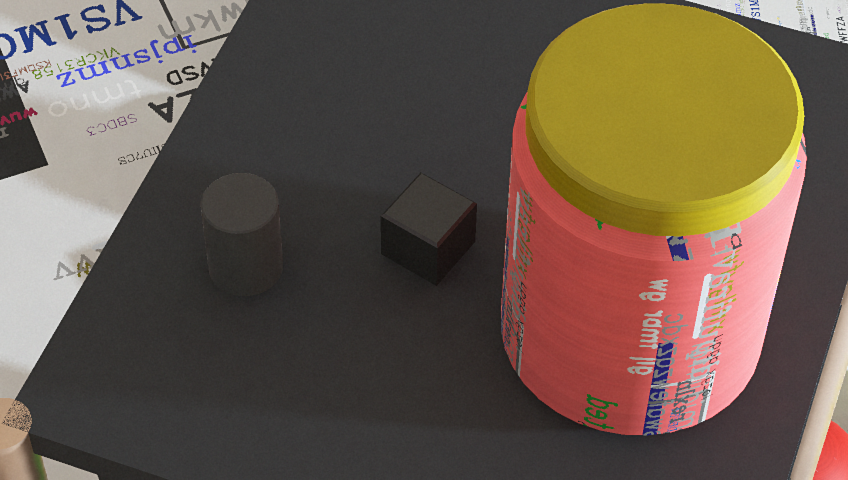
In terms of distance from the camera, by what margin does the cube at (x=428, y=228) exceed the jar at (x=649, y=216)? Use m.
0.111

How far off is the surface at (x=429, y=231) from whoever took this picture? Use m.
0.676

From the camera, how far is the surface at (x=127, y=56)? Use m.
1.346

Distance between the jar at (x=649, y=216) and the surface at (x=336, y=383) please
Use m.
0.146

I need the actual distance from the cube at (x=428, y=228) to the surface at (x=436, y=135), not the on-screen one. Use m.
0.064

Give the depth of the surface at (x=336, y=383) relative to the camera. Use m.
0.667

